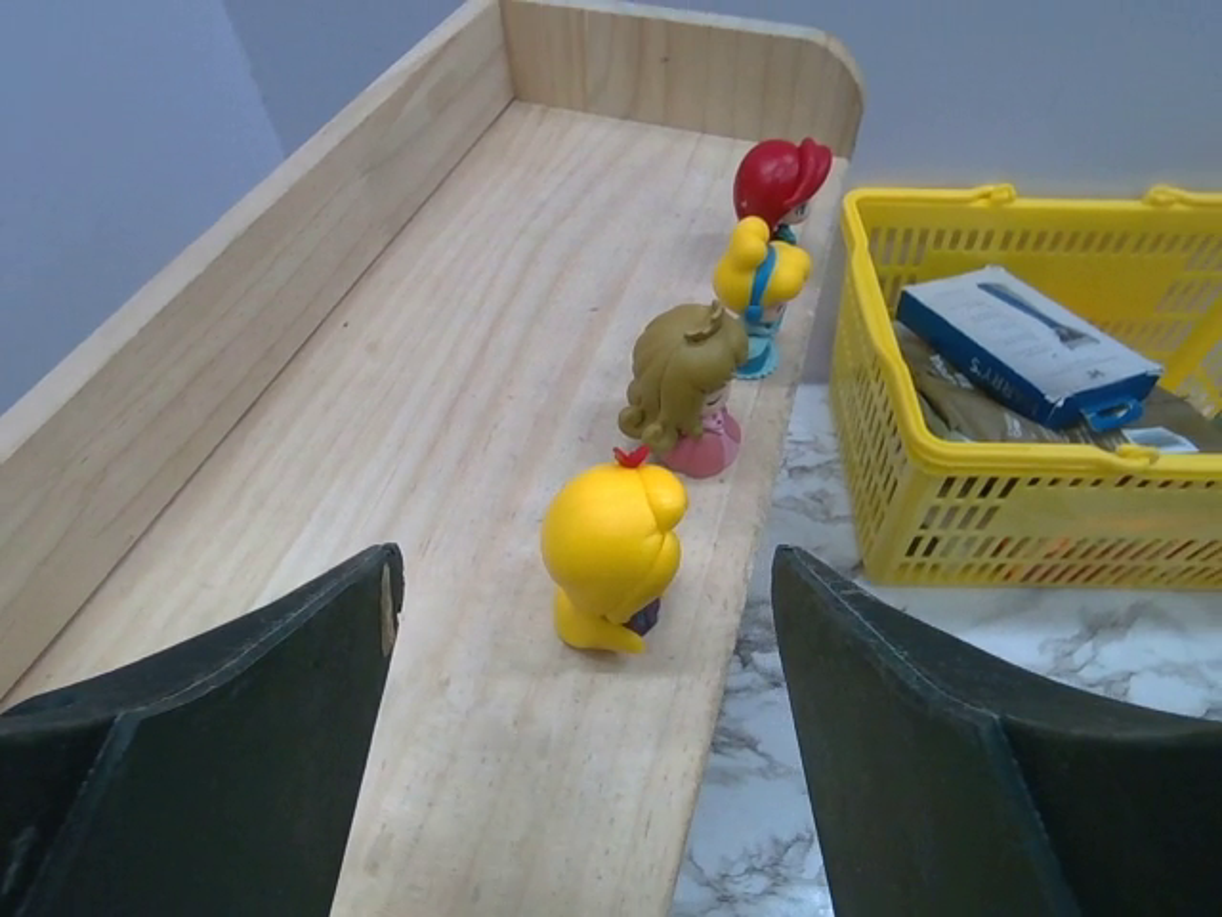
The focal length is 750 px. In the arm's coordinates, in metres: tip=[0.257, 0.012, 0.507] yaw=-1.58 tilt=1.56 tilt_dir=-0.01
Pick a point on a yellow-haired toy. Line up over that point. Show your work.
Yellow-haired toy: pixel (760, 272)
Spot straight below the gripper: (590, 701)
Gap right in the picture ≈ 0.055 m
Gap up in the picture ≈ 0.127 m
Picture right, in the arm's axes = (cos(yaw), sin(yaw)) = (cos(-1.58), sin(-1.58)) = (-0.009, -1.000)
Picture up, in the arm's axes = (-sin(yaw), cos(yaw)) = (1.000, -0.009)
Move = gap right · picture right + gap up · picture up = 0.055 · (-0.009, -1.000) + 0.127 · (1.000, -0.009) = (0.127, -0.056) m
Target = tip + move = (0.257, 0.012) + (0.127, -0.056) = (0.384, -0.044) m
Distance to move = √(0.127² + (-0.056)²) = 0.139 m
Lined up before moving (within 0.02 m)? 0.139 ≥ 0.02, so no
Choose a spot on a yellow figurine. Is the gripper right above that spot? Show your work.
Yellow figurine: pixel (608, 524)
Spot straight below the gripper: (590, 701)
Gap right in the picture ≈ 0.005 m
Gap up in the picture ≈ 0.022 m
Picture right, in the arm's axes = (cos(yaw), sin(yaw)) = (cos(-1.58), sin(-1.58)) = (-0.009, -1.000)
Picture up, in the arm's axes = (-sin(yaw), cos(yaw)) = (1.000, -0.009)
Move = gap right · picture right + gap up · picture up = 0.005 · (-0.009, -1.000) + 0.022 · (1.000, -0.009) = (0.022, -0.005) m
Target = tip + move = (0.257, 0.012) + (0.022, -0.005) = (0.279, 0.007) m
Distance to move = √(0.022² + (-0.005)²) = 0.023 m
Lined up (within 0.02 m)? 0.023 ≥ 0.02, so no
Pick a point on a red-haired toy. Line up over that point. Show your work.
Red-haired toy: pixel (783, 172)
Spot straight below the gripper: (590, 701)
Gap right in the picture ≈ 0.071 m
Gap up in the picture ≈ 0.187 m
Picture right, in the arm's axes = (cos(yaw), sin(yaw)) = (cos(-1.58), sin(-1.58)) = (-0.009, -1.000)
Picture up, in the arm's axes = (-sin(yaw), cos(yaw)) = (1.000, -0.009)
Move = gap right · picture right + gap up · picture up = 0.071 · (-0.009, -1.000) + 0.187 · (1.000, -0.009) = (0.186, -0.073) m
Target = tip + move = (0.257, 0.012) + (0.186, -0.073) = (0.443, -0.061) m
Distance to move = √(0.186² + (-0.073)²) = 0.200 m
Lined up before moving (within 0.02 m)? 0.200 ≥ 0.02, so no
